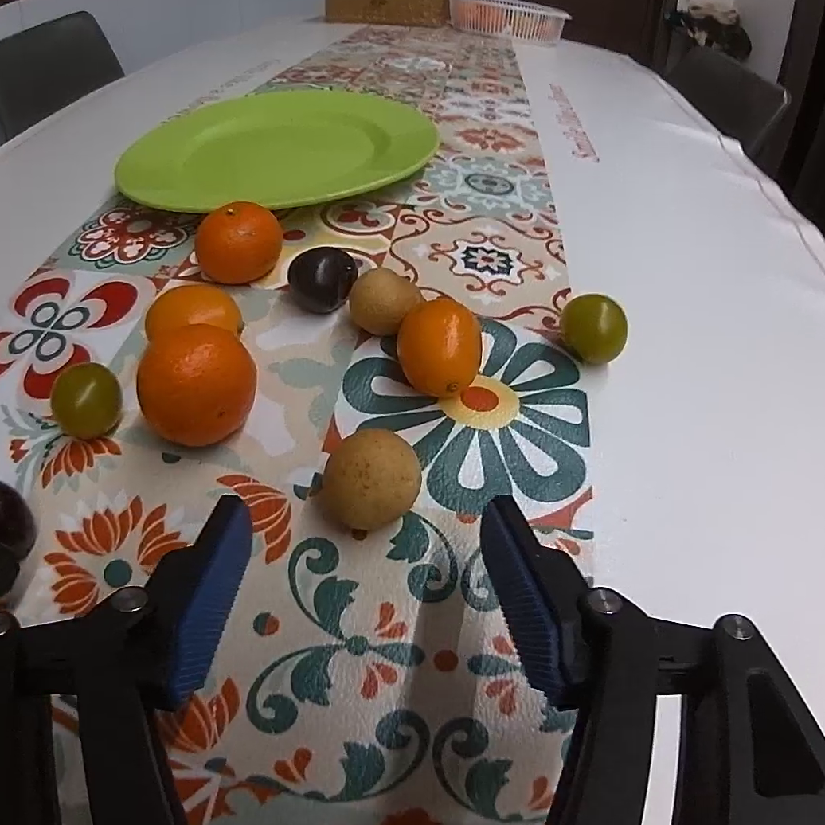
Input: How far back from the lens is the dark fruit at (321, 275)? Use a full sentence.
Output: Measured from the camera, the dark fruit at (321, 275) is 19.3 centimetres away.
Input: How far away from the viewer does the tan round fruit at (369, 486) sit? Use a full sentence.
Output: In this image, the depth of the tan round fruit at (369, 486) is roughly 12.8 centimetres.
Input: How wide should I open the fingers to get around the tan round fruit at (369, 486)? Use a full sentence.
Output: The tan round fruit at (369, 486) is approximately 2.6 centimetres in width.
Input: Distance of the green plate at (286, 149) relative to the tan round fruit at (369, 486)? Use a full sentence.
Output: The green plate at (286, 149) lies at a distance from the tan round fruit at (369, 486) of about 27.0 centimetres.
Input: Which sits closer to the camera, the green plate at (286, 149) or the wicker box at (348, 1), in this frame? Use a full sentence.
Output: Out of the green plate at (286, 149) and the wicker box at (348, 1), closest to the camera is the green plate.
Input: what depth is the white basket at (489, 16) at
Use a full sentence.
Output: The depth of the white basket at (489, 16) is 76.6 centimetres.
